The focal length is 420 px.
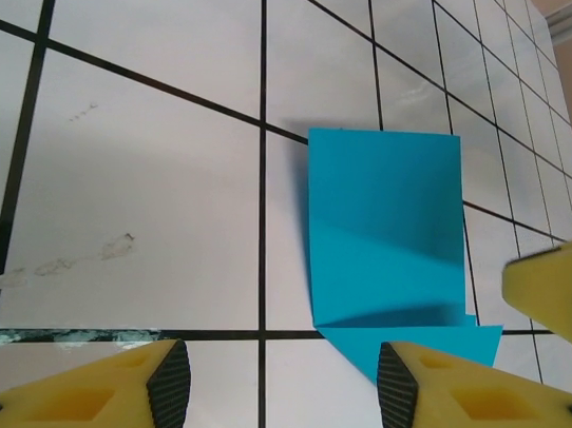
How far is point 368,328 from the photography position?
0.670 feet

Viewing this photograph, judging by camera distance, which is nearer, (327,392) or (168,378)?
(168,378)

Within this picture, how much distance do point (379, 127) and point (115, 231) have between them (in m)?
0.191

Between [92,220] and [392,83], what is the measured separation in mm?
235

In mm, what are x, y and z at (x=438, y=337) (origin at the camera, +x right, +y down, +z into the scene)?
(75, 61, 206)

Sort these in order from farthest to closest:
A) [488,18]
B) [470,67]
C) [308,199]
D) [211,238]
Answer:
[488,18]
[470,67]
[308,199]
[211,238]

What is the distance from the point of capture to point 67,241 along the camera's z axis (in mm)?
136

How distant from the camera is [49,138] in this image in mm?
139

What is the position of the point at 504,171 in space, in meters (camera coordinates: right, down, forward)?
(0.215, -0.042, 0.411)

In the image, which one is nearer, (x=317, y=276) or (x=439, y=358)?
(x=439, y=358)

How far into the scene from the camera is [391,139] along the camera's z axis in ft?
0.727

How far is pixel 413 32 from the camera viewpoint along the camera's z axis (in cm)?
34.5

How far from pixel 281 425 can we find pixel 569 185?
551mm

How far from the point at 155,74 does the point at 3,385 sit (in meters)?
0.124

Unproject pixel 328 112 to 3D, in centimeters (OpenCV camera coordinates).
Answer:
(2.5, -6.0, 24.5)

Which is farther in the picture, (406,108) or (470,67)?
(470,67)

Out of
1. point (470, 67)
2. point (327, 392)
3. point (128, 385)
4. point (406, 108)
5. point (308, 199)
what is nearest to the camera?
point (128, 385)

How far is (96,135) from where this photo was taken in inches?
5.92

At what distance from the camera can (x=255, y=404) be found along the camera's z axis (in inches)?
6.69

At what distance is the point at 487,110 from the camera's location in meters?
0.417

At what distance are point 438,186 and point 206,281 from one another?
13.9cm

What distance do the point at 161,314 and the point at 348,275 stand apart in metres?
0.095

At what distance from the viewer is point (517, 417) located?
2.54 inches
